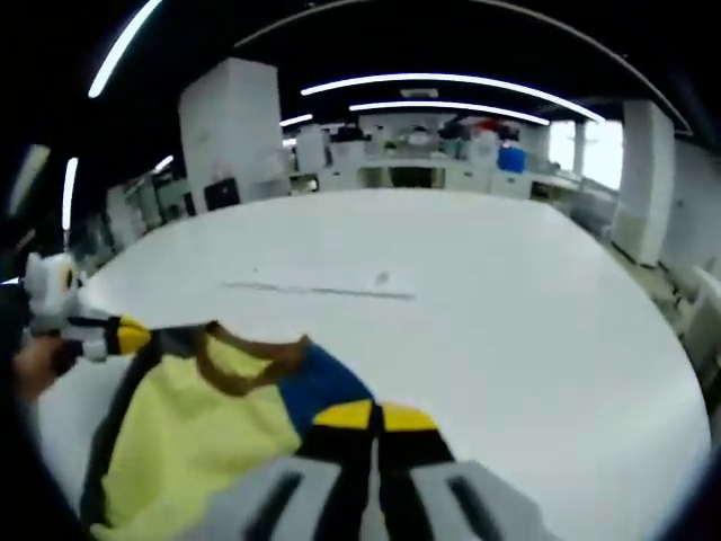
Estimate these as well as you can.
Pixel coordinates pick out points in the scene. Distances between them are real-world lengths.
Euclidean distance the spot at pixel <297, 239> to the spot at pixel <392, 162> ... 199.4 cm
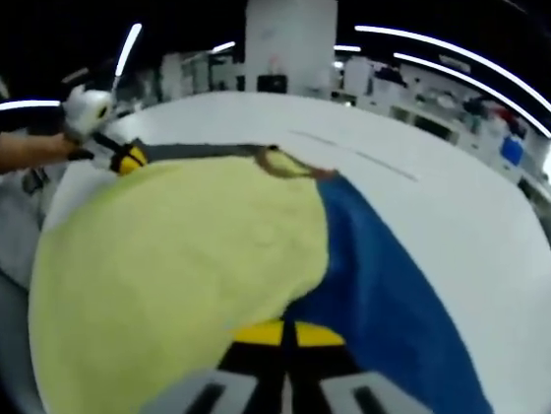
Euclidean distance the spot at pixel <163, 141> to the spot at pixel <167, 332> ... 46.2 cm
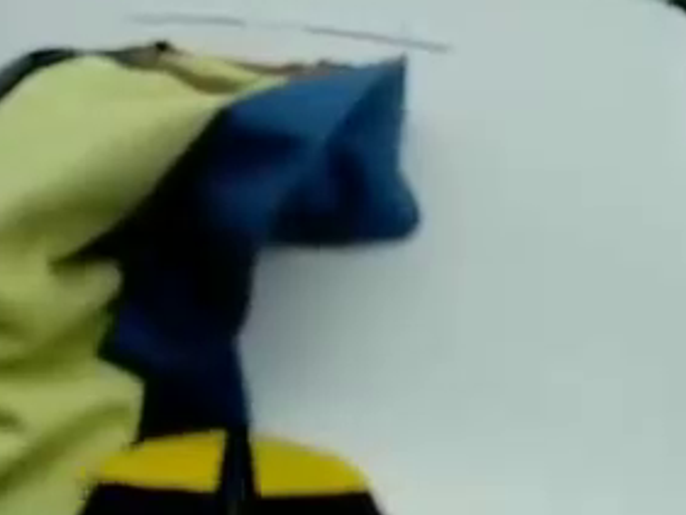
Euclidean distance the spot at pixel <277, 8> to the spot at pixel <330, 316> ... 38.7 cm
